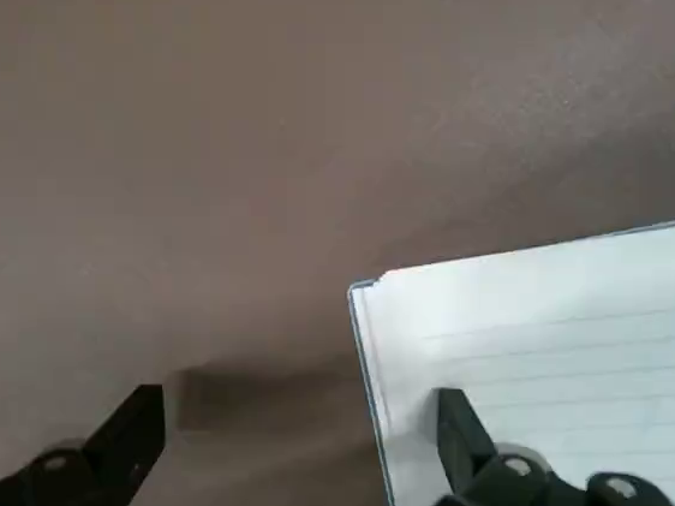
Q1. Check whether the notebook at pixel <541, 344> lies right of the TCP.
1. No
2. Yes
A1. 2

